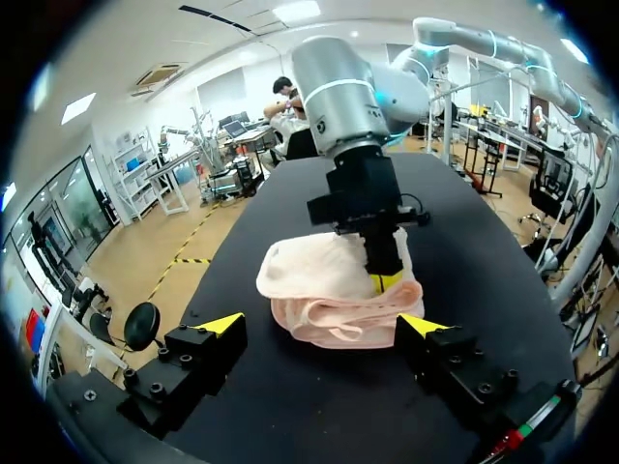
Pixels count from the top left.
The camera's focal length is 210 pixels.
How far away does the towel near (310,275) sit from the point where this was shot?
10.8 inches
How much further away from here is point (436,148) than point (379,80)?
108.0 inches
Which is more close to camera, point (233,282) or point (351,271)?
point (351,271)
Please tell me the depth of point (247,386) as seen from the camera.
7.9 inches
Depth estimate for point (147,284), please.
56.2 inches
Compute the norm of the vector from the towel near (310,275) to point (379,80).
11.9 inches
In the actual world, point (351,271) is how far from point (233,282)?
8.5 inches
